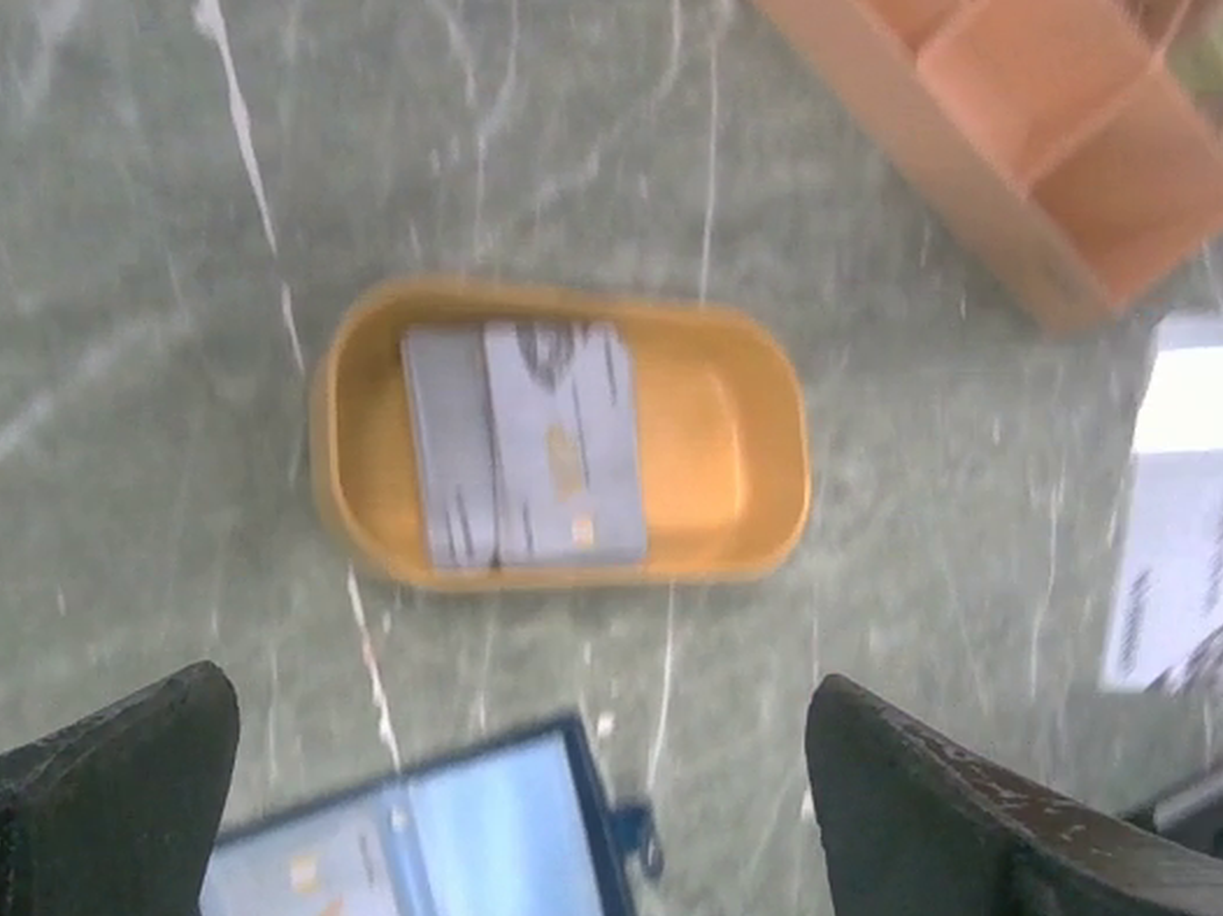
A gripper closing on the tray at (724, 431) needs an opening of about 10.7 centimetres.
